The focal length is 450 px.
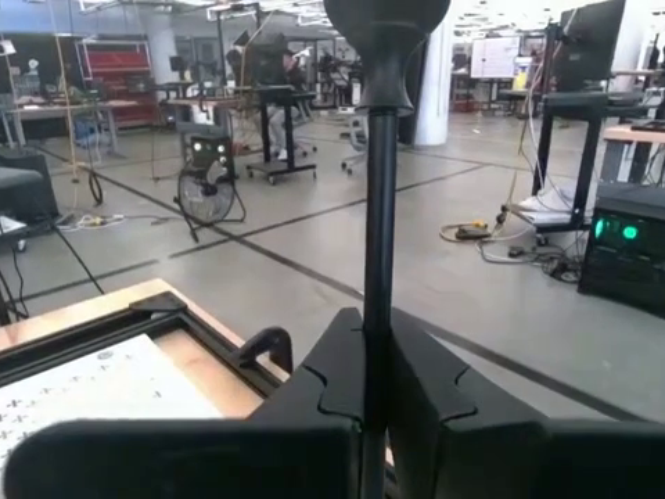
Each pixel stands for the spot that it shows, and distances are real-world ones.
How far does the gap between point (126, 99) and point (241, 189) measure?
188.1cm

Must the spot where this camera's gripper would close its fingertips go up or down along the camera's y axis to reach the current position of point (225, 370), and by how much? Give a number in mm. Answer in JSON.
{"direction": "down", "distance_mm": 121}

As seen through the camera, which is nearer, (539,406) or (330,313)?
(539,406)

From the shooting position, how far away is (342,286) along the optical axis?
8.597 ft

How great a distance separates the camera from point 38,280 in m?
2.774

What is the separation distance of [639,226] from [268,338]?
8.231ft

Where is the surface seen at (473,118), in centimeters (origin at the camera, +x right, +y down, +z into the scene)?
(192.1, -178.9, 619.4)

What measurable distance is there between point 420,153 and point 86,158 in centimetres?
391.5

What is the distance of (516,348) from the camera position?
206.3 centimetres

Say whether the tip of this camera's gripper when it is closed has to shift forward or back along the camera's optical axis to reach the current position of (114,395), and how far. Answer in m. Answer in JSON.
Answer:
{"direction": "forward", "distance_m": 0.147}

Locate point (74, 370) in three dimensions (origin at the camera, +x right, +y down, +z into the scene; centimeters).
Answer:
(-16.2, 7.6, 28.0)

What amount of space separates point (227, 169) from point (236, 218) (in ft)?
1.400

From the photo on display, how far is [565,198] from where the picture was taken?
329.9 centimetres

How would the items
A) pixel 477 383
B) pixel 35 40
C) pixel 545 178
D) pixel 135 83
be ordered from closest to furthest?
pixel 477 383
pixel 545 178
pixel 35 40
pixel 135 83

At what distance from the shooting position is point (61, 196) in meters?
4.323

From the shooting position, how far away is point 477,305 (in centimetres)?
240.7

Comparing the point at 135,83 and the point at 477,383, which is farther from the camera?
the point at 135,83

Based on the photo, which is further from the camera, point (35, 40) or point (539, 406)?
point (35, 40)

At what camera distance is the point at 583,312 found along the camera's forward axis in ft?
7.668

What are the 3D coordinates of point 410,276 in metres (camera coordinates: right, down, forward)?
(0.474, 0.165, 2.750)

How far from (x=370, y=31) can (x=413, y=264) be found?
284.9 centimetres

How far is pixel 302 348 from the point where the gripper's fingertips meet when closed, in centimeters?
200.3

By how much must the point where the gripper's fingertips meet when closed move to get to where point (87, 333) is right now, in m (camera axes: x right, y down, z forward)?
(-0.331, 0.091, 0.478)

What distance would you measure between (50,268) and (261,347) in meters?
3.009

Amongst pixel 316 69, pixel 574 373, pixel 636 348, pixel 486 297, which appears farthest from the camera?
pixel 316 69

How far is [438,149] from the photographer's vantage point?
5.588 metres

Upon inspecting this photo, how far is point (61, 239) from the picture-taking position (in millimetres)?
3391
